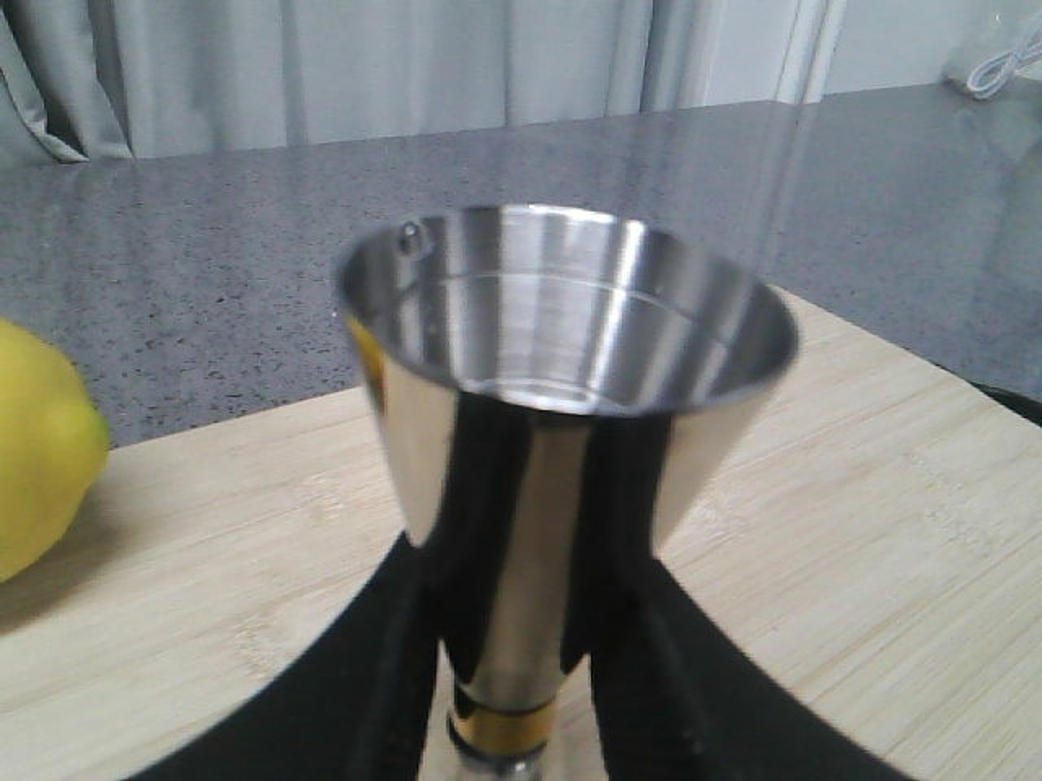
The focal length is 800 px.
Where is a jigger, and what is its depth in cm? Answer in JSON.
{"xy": [570, 365], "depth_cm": 10.0}
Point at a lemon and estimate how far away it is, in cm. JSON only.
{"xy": [52, 430], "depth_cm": 16.1}
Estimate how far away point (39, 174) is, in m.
0.461
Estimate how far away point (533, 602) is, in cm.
7.9
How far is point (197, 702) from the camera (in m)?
0.162
